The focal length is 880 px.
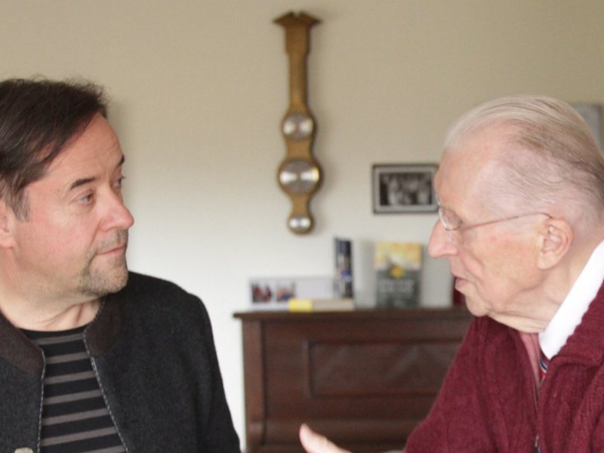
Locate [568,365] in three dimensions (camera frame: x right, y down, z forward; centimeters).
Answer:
(46, 24, 150)

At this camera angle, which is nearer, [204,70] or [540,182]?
[540,182]

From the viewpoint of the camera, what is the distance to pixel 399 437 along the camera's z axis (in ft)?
13.7

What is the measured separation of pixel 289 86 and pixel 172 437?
2.99 metres

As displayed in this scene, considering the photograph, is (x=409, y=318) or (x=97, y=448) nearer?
(x=97, y=448)

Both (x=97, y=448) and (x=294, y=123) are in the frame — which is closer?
(x=97, y=448)

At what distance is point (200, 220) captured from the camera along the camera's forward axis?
4.64 meters

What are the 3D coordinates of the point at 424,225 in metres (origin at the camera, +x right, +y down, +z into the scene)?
(0.64, -0.01, 4.59)

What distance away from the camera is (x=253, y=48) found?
4590 mm

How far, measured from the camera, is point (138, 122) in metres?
4.62

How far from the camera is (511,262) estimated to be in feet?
5.17

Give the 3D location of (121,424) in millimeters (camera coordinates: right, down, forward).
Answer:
(-346, 380, 1688)

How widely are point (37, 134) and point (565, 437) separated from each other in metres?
1.08

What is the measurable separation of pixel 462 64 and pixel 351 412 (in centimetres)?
187

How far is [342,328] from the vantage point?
4.16 metres

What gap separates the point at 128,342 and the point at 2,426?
0.32 m

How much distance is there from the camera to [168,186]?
15.2 feet

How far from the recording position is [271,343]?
13.7 ft

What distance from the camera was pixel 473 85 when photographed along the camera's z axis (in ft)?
15.0

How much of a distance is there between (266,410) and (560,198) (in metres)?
2.88

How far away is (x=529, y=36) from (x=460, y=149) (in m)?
3.23
